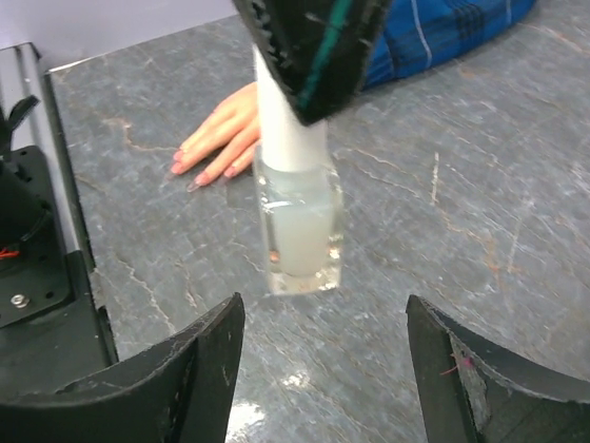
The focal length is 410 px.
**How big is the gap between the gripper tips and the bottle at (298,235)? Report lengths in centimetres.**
5.1 cm

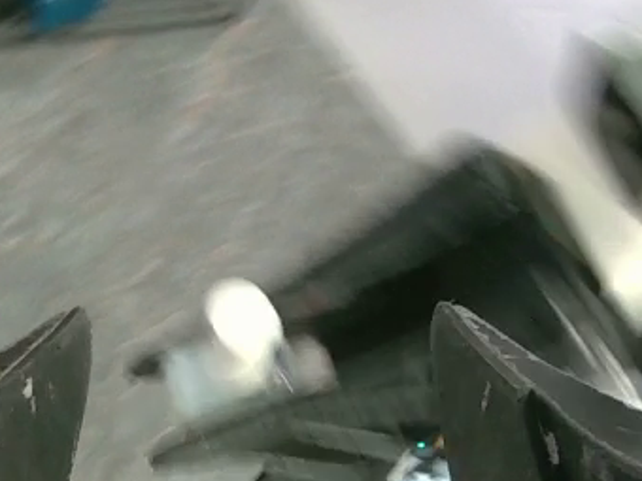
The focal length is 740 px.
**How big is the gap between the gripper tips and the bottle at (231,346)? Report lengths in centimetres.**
3.9 cm

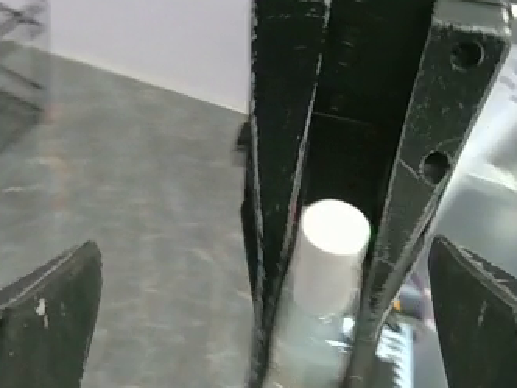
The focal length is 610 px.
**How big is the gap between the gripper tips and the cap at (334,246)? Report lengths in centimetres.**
1.9 cm

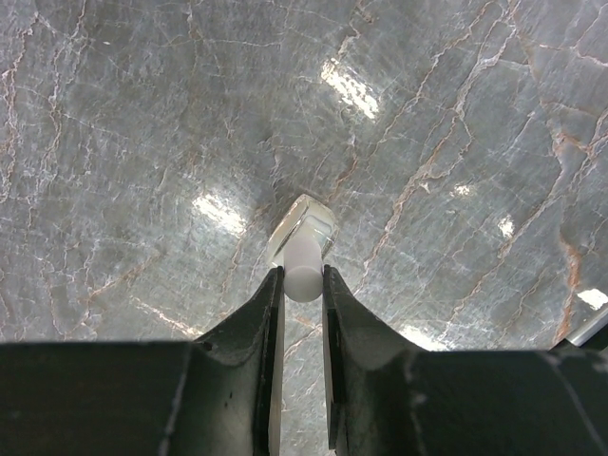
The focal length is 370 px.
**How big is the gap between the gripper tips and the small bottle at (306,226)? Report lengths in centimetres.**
4.4 cm

